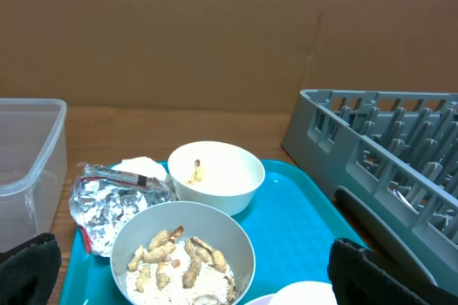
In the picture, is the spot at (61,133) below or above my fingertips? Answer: above
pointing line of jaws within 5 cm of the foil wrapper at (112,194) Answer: no
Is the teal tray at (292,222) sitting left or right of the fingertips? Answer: right
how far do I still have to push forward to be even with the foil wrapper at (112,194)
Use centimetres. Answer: 16.9 cm
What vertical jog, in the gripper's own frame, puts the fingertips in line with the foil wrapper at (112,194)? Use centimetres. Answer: 9.8 cm down
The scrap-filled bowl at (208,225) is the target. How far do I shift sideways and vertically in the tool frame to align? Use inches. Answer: 0.6 in right, 4.8 in down
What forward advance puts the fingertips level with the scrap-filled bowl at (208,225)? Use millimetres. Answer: 151 mm
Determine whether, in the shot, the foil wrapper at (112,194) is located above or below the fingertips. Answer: above
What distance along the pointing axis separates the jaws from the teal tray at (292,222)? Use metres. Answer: 0.199 m
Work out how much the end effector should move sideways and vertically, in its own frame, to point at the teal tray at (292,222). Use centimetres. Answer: 11.9 cm right, 16.0 cm down
